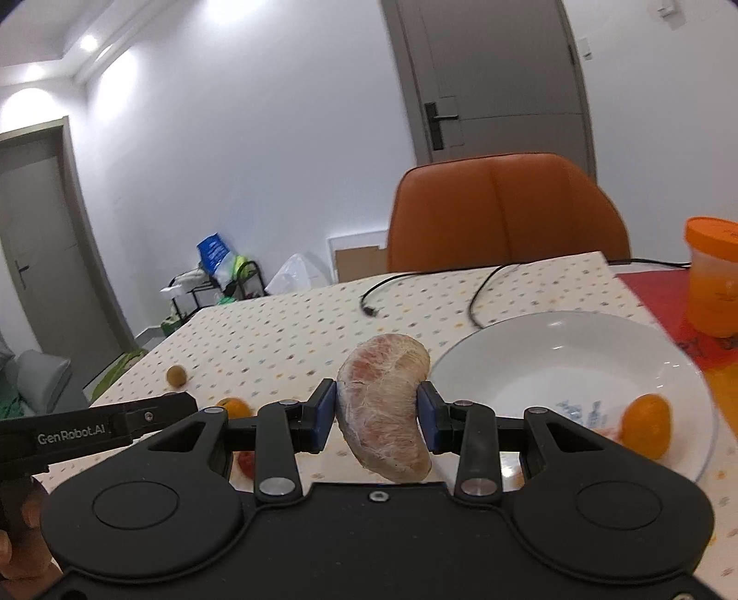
Operator: Estimate the distance from the camera to the peeled pink pomelo segment at pixel (385, 409). Report lengths in cm. Tell me briefly.
Robot: 11.9cm, roughly.
Operator: How far does the camera sit from point (595, 208)? Report lengths in cm. Tell me briefly.
Robot: Point (595, 208) sits about 53.9cm away.
Operator: Determine the additional camera distance of the orange chair at pixel (503, 213) over point (599, 423). Report lengths in cm. Tell me briefly.
Robot: I'd say 41.6cm.
Operator: Length of the straight line joining the white plate at pixel (572, 351) and the peeled pink pomelo segment at pixel (385, 409)? Report lengths in cm. Tell me briefly.
Robot: I get 21.0cm.
Operator: Quick one: the white plate at pixel (572, 351) or point (190, 271), which is farther out from the camera? Tell me briefly.
Robot: Point (190, 271) is farther.
